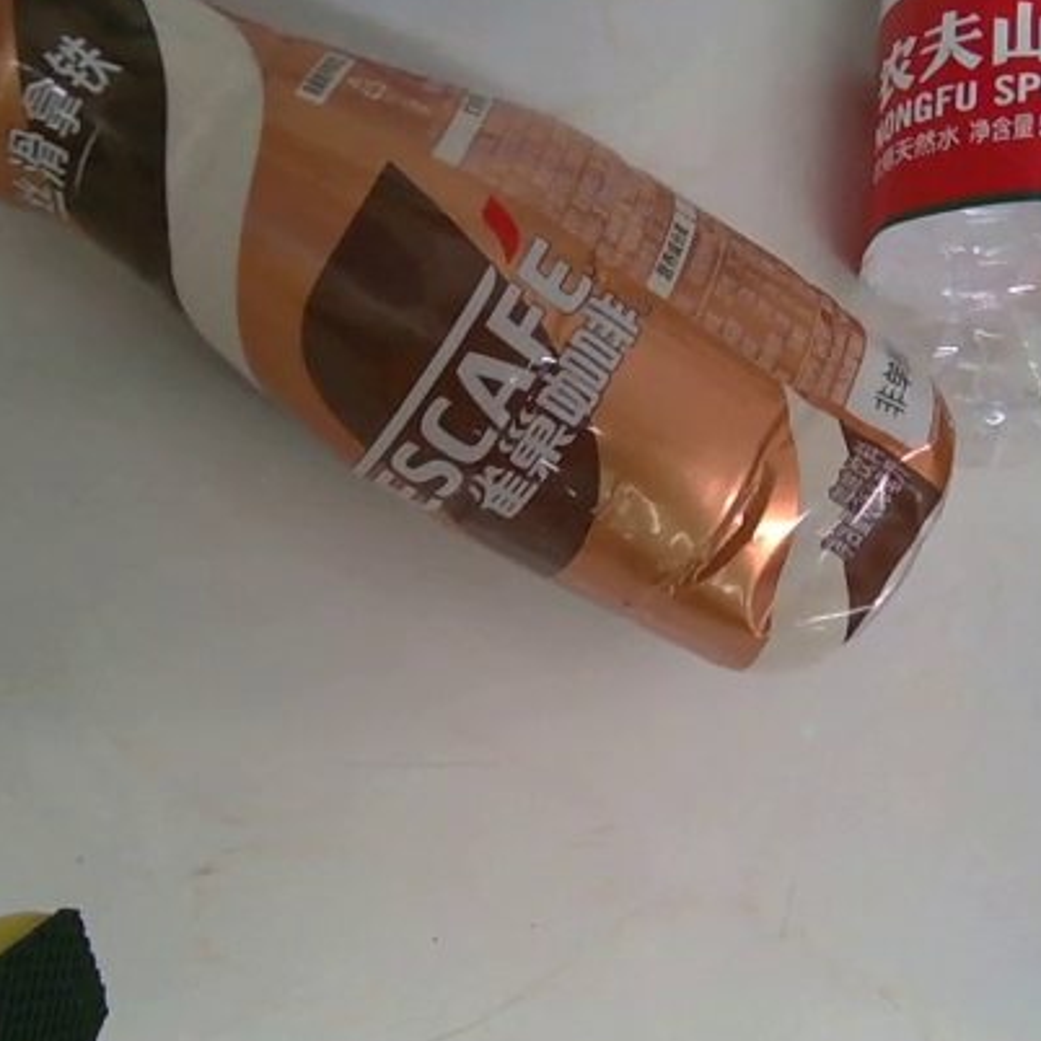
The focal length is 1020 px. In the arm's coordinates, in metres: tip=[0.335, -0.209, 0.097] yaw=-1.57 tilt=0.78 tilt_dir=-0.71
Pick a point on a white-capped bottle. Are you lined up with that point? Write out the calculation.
White-capped bottle: pixel (1024, 156)
Spot straight below the gripper: (318, 855)
Offset right in the image: about 0.115 m
Offset up in the image: about 0.124 m
Image right, in the arm's axes = (cos(yaw), sin(yaw)) = (cos(-1.57), sin(-1.57)) = (0.001, -1.000)
Image up, in the arm's axes = (-sin(yaw), cos(yaw)) = (1.000, 0.001)
Move = offset right * image right + offset up * image up = 0.115 * (0.001, -1.000) + 0.124 * (1.000, 0.001) = (0.124, -0.115) m
Target = tip + move = (0.335, -0.209) + (0.124, -0.115) = (0.459, -0.324) m
Length of the move = sqrt(0.124^2 + (-0.115)^2) = 0.169 m
Lined up (within 0.02 m)? 0.169 >= 0.02, so no
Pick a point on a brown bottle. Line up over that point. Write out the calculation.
Brown bottle: pixel (534, 345)
Spot straight below the gripper: (318, 855)
Offset right in the image: about 0.008 m
Offset up in the image: about 0.068 m
Image right, in the arm's axes = (cos(yaw), sin(yaw)) = (cos(-1.57), sin(-1.57)) = (0.001, -1.000)
Image up, in the arm's axes = (-sin(yaw), cos(yaw)) = (1.000, 0.001)
Move = offset right * image right + offset up * image up = 0.008 * (0.001, -1.000) + 0.068 * (1.000, 0.001) = (0.068, -0.008) m
Target = tip + move = (0.335, -0.209) + (0.068, -0.008) = (0.403, -0.217) m
Length of the move = sqrt(0.068^2 + (-0.008)^2) = 0.068 m
Already lined up (within 0.02 m)? 0.068 >= 0.02, so no
